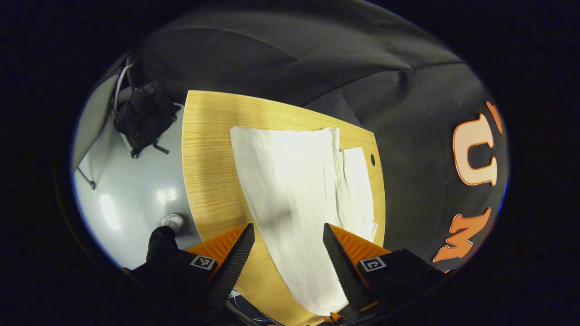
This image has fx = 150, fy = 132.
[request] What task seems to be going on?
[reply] A gripper seems to be handling or folding a piece of white cloth on a table.
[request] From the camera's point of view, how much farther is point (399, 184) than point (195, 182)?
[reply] 42.8 centimetres.
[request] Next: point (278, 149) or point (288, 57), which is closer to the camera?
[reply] Point (278, 149).
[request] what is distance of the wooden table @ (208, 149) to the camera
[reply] 14.9 centimetres.
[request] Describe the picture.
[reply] A fisheye view shows two orange and black gripper fingers over a white cloth on a wooden table, with a dark covering bearing large letters beside it and a black bag on the grey floor.
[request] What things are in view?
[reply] In view are a wooden table, a white cloth, two gripper fingers with printed markers, a black bag, a person's leg and shoe, and a dark covering with large letters.
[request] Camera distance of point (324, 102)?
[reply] 66.0 centimetres.
